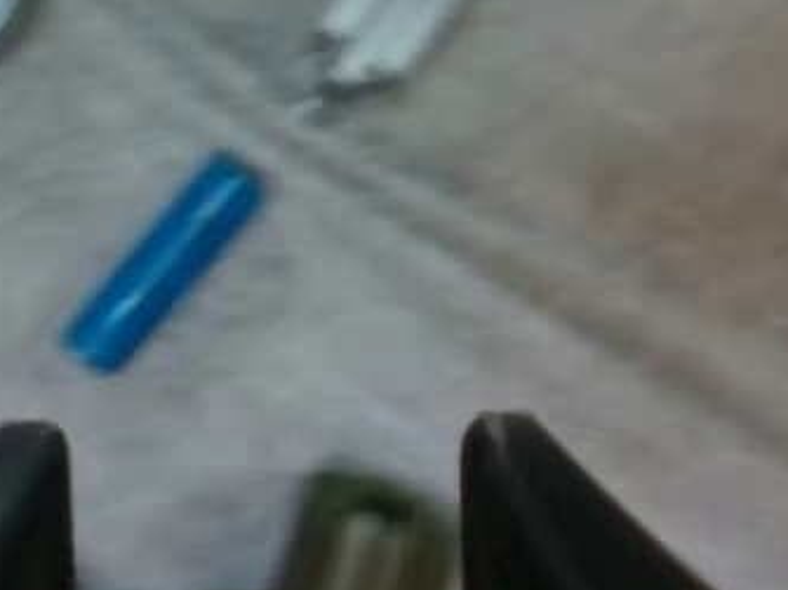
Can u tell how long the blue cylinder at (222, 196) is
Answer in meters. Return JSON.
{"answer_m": 0.064}
